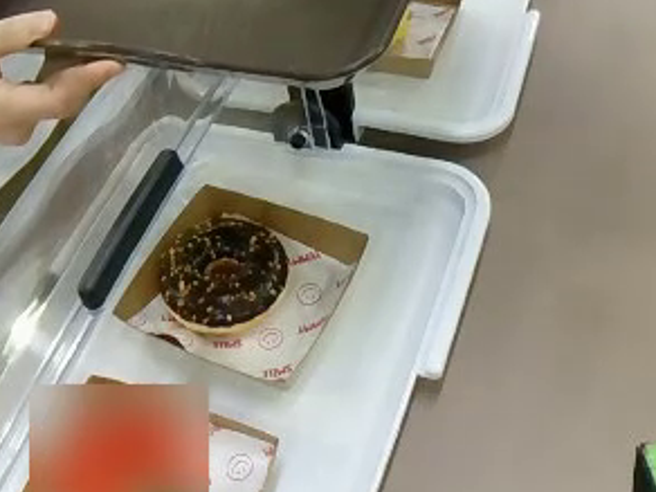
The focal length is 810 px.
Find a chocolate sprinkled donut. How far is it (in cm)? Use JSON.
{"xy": [228, 268], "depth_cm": 57.1}
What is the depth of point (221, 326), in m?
0.54
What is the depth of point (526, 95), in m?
0.69
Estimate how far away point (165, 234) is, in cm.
59.4
